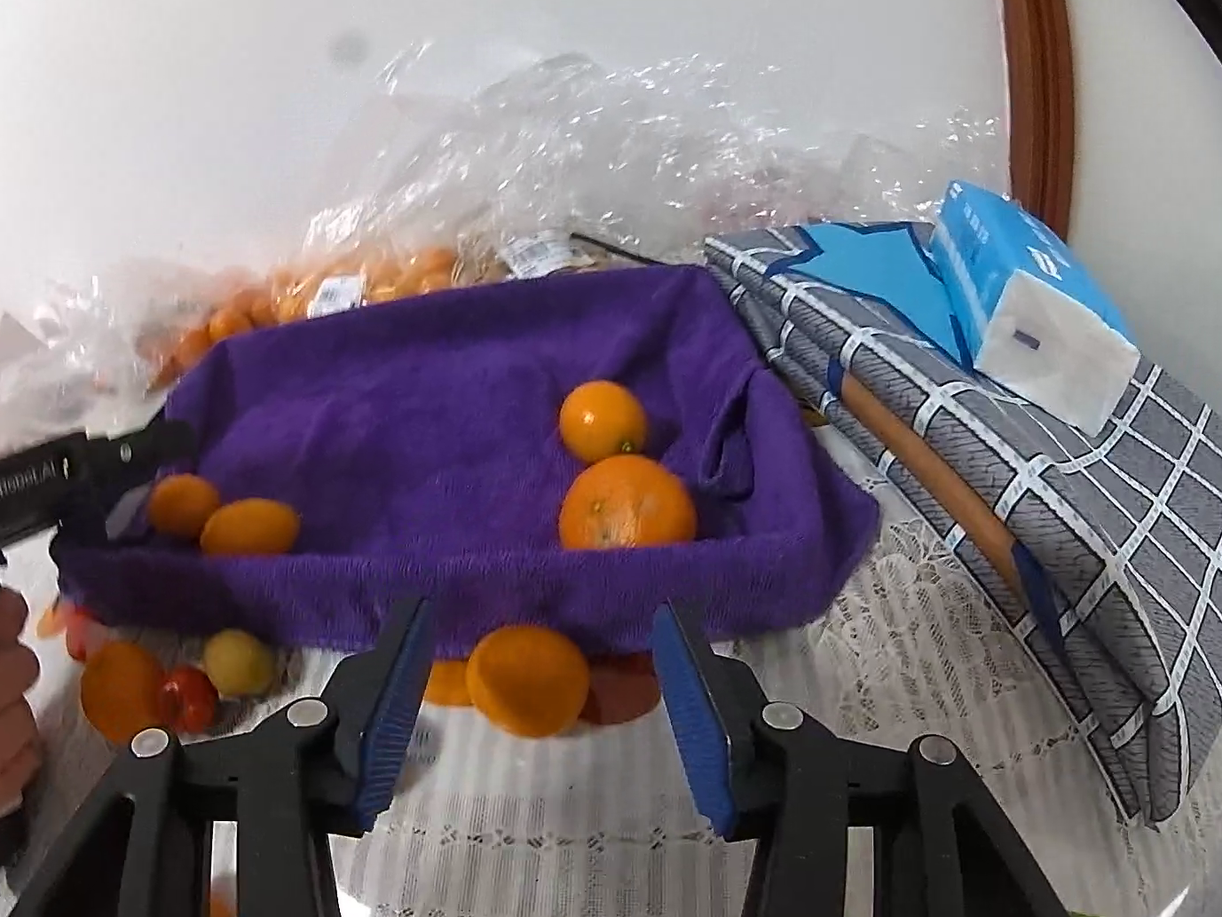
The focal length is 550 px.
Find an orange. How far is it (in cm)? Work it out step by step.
Location: (622, 501)
Edges: (562, 503), (689, 498)
Apparent span = √((689 − 562)² + (503 − 498)²) = 127 px
Physical span ≈ 3.8 cm
Depth = focal length × physical span ÷ apparent span = 550 × 3.8 ÷ 127 = 16.5 cm
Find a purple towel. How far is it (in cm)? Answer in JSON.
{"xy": [400, 424], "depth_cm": 26.8}
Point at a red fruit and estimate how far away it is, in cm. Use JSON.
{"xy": [188, 697], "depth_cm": 14.4}
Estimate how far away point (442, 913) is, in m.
0.10
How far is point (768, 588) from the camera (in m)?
0.14
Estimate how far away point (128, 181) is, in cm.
40.6
